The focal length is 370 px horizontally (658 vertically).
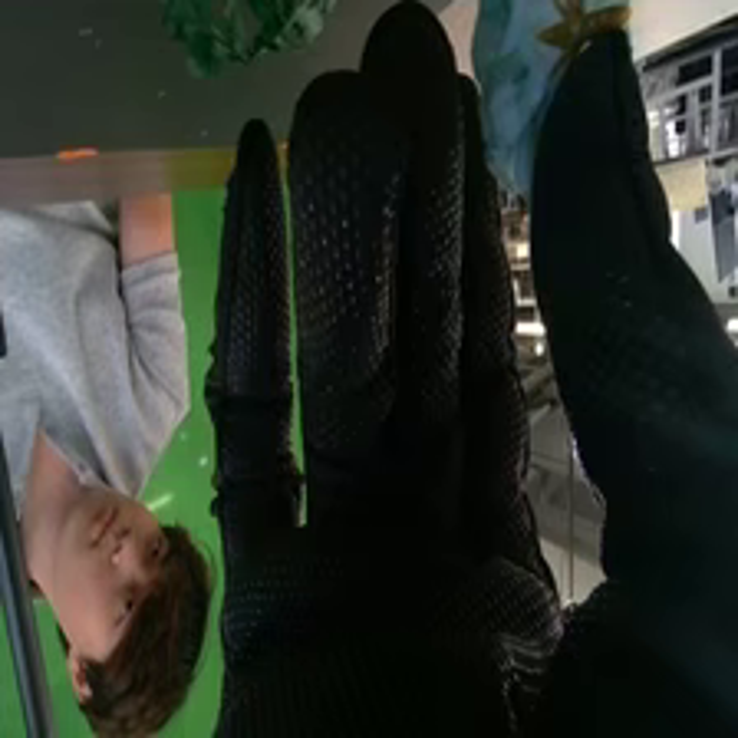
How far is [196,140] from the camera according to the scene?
25.2 centimetres

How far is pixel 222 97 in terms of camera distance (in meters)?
0.23

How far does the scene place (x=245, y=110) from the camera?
243mm
